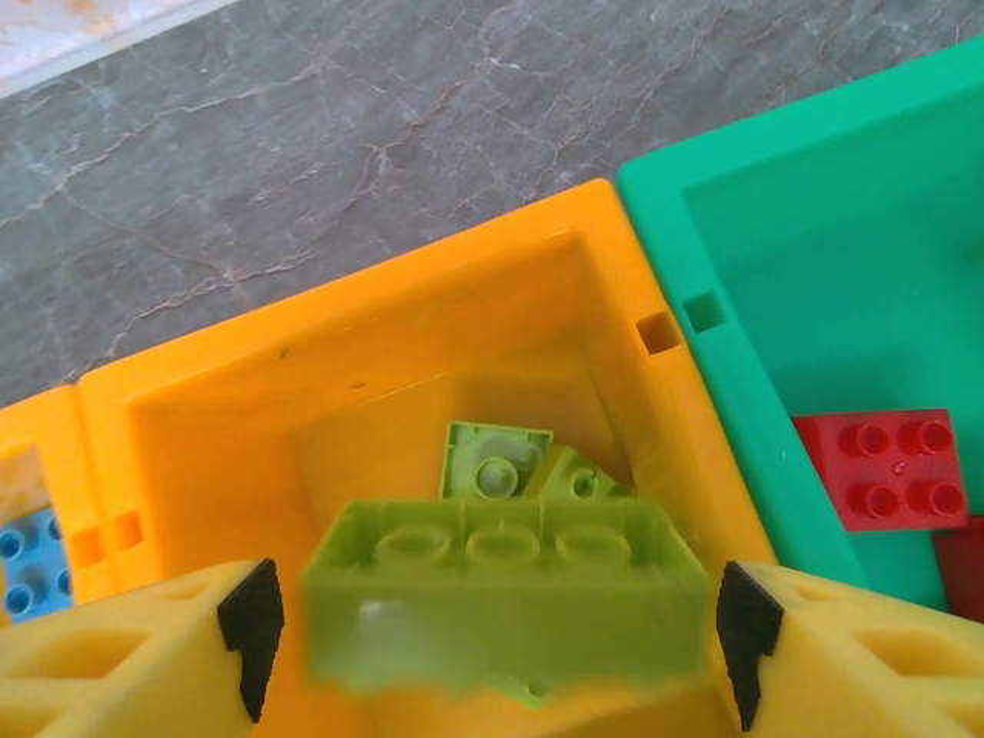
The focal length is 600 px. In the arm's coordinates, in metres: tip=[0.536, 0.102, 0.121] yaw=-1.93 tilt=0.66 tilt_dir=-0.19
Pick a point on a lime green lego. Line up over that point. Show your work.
Lime green lego: pixel (506, 594)
Spot straight below the gripper: (503, 586)
Gap right in the picture ≈ 0.001 m
Gap up in the picture ≈ -0.002 m
Picture right, in the arm's axes = (cos(yaw), sin(yaw)) = (cos(-1.93), sin(-1.93)) = (-0.352, -0.936)
Picture up, in the arm's axes = (-sin(yaw), cos(yaw)) = (0.936, -0.352)
Move = gap right × picture right + gap up × picture up = 0.001 × (-0.352, -0.936) + (-0.002) × (0.936, -0.352) = (-0.002, 0.000) m
Target = tip + move = (0.536, 0.102) + (-0.002, 0.000) = (0.534, 0.102) m
Distance to move = √((-0.002)² + 0.000²) = 0.002 m
Lined up to begin with (within 0.02 m)? 0.002 < 0.02, so yes
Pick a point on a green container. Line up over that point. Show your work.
Green container: pixel (800, 156)
Spot straight below the gripper: (503, 586)
Gap right in the picture ≈ 0.061 m
Gap up in the picture ≈ 0.083 m
Picture right, in the arm's axes = (cos(yaw), sin(yaw)) = (cos(-1.93), sin(-1.93)) = (-0.352, -0.936)
Picture up, in the arm's axes = (-sin(yaw), cos(yaw)) = (0.936, -0.352)
Move = gap right × picture right + gap up × picture up = 0.061 × (-0.352, -0.936) + 0.083 × (0.936, -0.352) = (0.056, -0.086) m
Target = tip + move = (0.536, 0.102) + (0.056, -0.086) = (0.592, 0.016) m
Distance to move = √(0.056² + (-0.086)²) = 0.103 m
Lined up to begin with (within 0.02 m)? 0.103 ≥ 0.02, so no
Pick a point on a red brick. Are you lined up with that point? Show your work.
Red brick: pixel (884, 462)
Spot straight below the gripper: (503, 586)
Gap right in the picture ≈ 0.095 m
Gap up in the picture ≈ 0.022 m
Picture right, in the arm's axes = (cos(yaw), sin(yaw)) = (cos(-1.93), sin(-1.93)) = (-0.352, -0.936)
Picture up, in the arm's axes = (-sin(yaw), cos(yaw)) = (0.936, -0.352)
Move = gap right × picture right + gap up × picture up = 0.095 × (-0.352, -0.936) + 0.022 × (0.936, -0.352) = (-0.013, -0.097) m
Target = tip + move = (0.536, 0.102) + (-0.013, -0.097) = (0.523, 0.005) m
Distance to move = √((-0.013)² + (-0.097)²) = 0.098 m
Lined up (within 0.02 m)? 0.098 ≥ 0.02, so no
